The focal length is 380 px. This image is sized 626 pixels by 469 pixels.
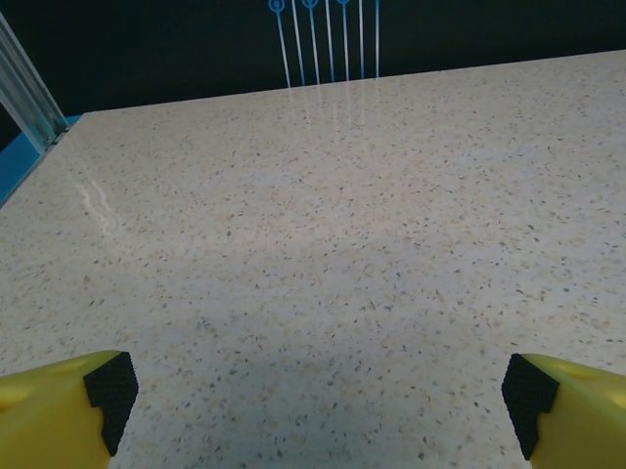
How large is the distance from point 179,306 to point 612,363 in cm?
23.9

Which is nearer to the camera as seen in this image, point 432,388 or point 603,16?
point 432,388

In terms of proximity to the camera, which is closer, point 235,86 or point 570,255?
point 570,255

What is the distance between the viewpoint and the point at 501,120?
0.354 meters

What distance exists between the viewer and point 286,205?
0.299 metres

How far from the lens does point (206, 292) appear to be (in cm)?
24.6

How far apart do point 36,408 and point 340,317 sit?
6.72 inches

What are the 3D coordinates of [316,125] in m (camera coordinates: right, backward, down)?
(0.004, -0.386, -0.110)

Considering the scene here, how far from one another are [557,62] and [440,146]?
0.226 metres

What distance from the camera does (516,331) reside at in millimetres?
203

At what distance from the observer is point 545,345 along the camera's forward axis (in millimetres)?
196

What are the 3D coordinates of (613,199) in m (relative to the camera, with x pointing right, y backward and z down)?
(0.211, -0.265, -0.024)

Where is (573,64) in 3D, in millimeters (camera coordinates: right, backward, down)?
(291, -420, -189)

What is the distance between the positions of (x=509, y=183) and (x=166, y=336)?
0.265m

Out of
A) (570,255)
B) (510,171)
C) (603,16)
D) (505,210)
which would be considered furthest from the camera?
(603,16)

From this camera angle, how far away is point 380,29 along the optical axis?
0.439 metres

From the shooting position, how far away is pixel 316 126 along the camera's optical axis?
15.12 inches

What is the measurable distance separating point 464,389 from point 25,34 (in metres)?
0.568

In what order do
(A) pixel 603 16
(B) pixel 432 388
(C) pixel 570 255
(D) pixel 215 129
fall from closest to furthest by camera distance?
(B) pixel 432 388, (C) pixel 570 255, (D) pixel 215 129, (A) pixel 603 16

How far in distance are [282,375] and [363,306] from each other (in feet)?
0.201

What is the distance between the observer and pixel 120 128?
43.3 centimetres

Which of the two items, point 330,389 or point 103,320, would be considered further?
point 103,320

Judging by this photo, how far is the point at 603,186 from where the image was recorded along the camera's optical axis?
0.904 feet
